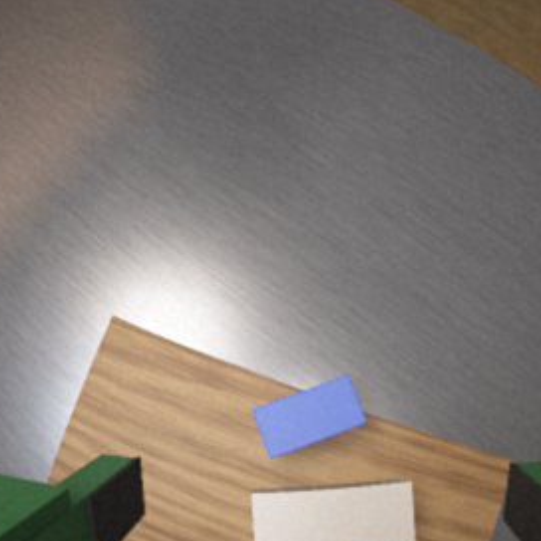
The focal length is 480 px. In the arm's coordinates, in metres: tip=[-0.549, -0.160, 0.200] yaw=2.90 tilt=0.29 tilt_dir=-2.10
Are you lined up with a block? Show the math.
Block: pixel (333, 518)
Going straight down, the gripper lands at: (300, 462)
Gap right in the picture ≈ 0.019 m
Gap up in the picture ≈ -0.032 m
Picture right, in the arm's axes = (cos(yaw), sin(yaw)) = (cos(2.90), sin(2.90)) = (-0.971, 0.239)
Picture up, in the arm's axes = (-sin(yaw), cos(yaw)) = (-0.239, -0.971)
Move = gap right * picture right + gap up * picture up = 0.019 * (-0.971, 0.239) + (-0.032) * (-0.239, -0.971) = (-0.011, 0.036) m
New position = tip + move = (-0.549, -0.160) + (-0.011, 0.036) = (-0.560, -0.124) m
Length of the move = sqrt((-0.011)^2 + 0.036^2) = 0.038 m
Lined up (within 0.02 m)? 0.038 >= 0.02, so no
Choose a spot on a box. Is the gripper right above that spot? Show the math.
Box: pixel (309, 416)
Going straight down, the gripper lands at: (300, 462)
Gap right in the picture ≈ 0.004 m
Gap up in the picture ≈ 0.030 m
Picture right, in the arm's axes = (cos(yaw), sin(yaw)) = (cos(2.90), sin(2.90)) = (-0.971, 0.239)
Picture up, in the arm's axes = (-sin(yaw), cos(yaw)) = (-0.239, -0.971)
Move = gap right * picture right + gap up * picture up = 0.004 * (-0.971, 0.239) + 0.030 * (-0.239, -0.971) = (-0.011, -0.028) m
New position = tip + move = (-0.549, -0.160) + (-0.011, -0.028) = (-0.560, -0.188) m
Length of the move = sqrt((-0.011)^2 + (-0.028)^2) = 0.030 m
Lined up (within 0.02 m)? 0.030 >= 0.02, so no
